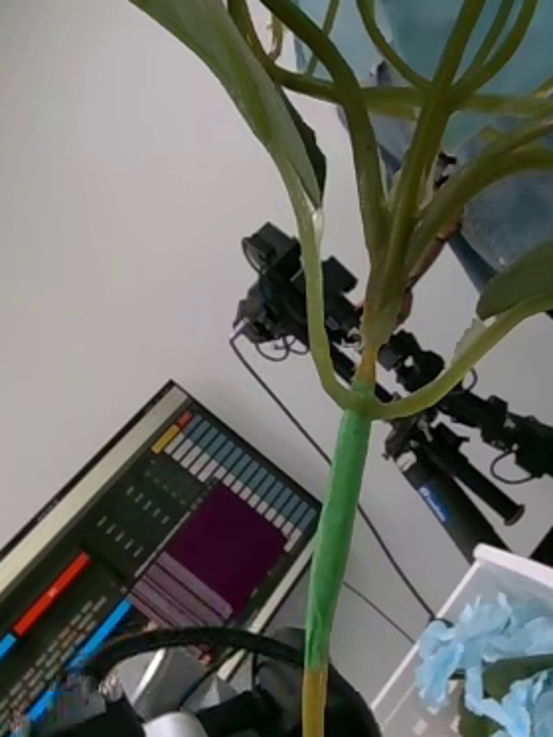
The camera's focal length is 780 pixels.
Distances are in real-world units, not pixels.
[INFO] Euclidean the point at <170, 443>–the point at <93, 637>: 2 feet.
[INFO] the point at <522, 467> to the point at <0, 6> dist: 7 feet.
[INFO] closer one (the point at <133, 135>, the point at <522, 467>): The point at <522, 467>.
